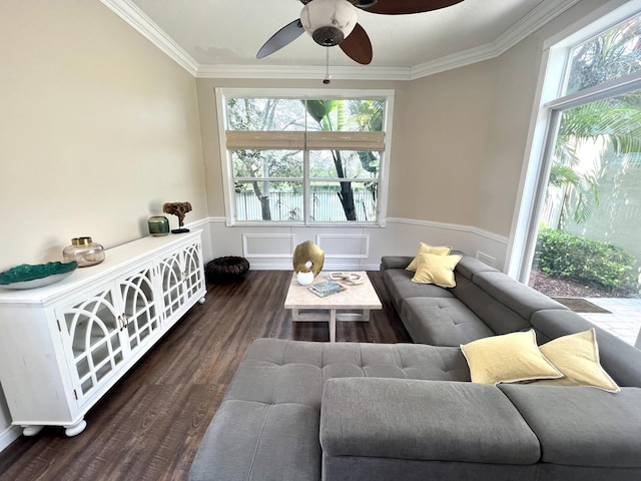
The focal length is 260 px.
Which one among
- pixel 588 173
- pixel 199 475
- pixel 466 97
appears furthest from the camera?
pixel 466 97

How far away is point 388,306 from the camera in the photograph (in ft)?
9.62

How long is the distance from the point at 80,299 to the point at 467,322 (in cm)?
251

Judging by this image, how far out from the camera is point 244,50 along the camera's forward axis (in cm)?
303

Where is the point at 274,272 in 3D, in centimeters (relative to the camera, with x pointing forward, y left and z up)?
(403, 72, -50)

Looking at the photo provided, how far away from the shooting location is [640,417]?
0.85m

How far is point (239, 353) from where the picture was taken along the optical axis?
2.14 m

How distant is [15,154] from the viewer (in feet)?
4.70

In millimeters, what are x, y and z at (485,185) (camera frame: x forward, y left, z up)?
(2998, -1925, 638)

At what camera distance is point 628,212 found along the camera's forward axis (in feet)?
5.58

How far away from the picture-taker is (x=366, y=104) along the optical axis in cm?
372

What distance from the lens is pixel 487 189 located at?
296 cm

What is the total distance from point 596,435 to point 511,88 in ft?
9.94

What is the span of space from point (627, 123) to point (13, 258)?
12.7 feet

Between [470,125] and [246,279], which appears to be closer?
[470,125]

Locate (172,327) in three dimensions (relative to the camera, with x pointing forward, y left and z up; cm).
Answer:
(250, 144, -85)

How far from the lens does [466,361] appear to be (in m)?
1.48

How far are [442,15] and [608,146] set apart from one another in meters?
1.73

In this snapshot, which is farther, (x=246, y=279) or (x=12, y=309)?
(x=246, y=279)

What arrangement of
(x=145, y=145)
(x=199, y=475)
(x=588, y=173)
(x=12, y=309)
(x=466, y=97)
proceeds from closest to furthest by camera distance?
(x=199, y=475), (x=12, y=309), (x=588, y=173), (x=145, y=145), (x=466, y=97)

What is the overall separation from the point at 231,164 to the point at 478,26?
10.9 feet

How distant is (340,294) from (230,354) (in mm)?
1041

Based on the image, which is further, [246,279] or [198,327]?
[246,279]
